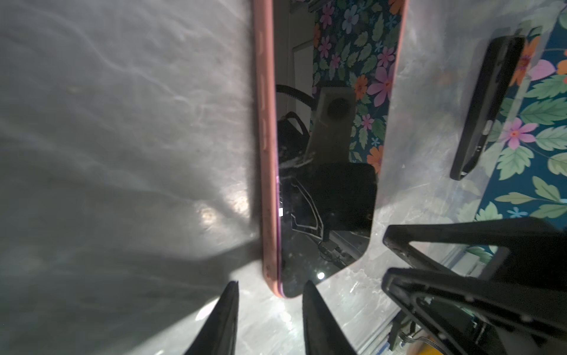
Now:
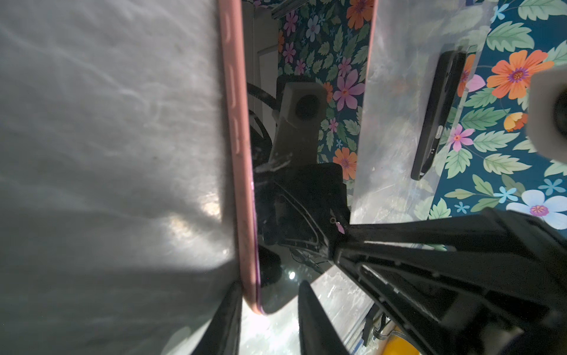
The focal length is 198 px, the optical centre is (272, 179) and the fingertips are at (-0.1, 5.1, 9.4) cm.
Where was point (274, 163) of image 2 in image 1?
[298, 160]
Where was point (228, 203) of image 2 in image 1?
[255, 191]
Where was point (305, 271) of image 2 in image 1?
[325, 263]
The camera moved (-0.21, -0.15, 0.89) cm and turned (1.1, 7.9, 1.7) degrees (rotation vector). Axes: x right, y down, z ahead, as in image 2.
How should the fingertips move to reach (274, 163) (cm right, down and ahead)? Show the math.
In image 1: (298, 160)
Lens distortion: small
With the camera's turn undone = (298, 160) rotated by (-1.1, -7.9, -1.7) degrees = (270, 164)
Disparity in x = 270 - 274 = -4 px, too small to triangulate
Depth ≈ 8.4 cm
Right of the camera = (x - centre x) · depth / focal length = (274 - 272) · 8.4 / 198 = 0.1 cm
Down from the camera = (y - centre y) · depth / focal length = (163 - 179) · 8.4 / 198 = -0.7 cm
From the fingertips = (right, down, depth) - fingertips = (0.1, -0.7, 8.4) - (-0.1, 5.1, 9.4) = (0.2, -5.8, -1.0) cm
Between the fingers? no
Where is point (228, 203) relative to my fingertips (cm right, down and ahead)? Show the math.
In image 1: (255, 191)
Lens distortion: small
With the camera's turn undone = (255, 191) rotated by (-1.1, -7.9, -1.7) degrees = (227, 196)
Disparity in y = 196 - 203 = -7 px, too small to triangulate
Depth ≈ 8.0 cm
Right of the camera = (x - centre x) · depth / focal length = (228 - 272) · 8.0 / 198 = -1.8 cm
Down from the camera = (y - centre y) · depth / focal length = (203 - 179) · 8.0 / 198 = 1.0 cm
From the fingertips = (right, down, depth) - fingertips = (-1.8, 1.0, 8.0) - (-0.1, 5.1, 9.4) = (-1.7, -4.1, -1.4) cm
Between the fingers? no
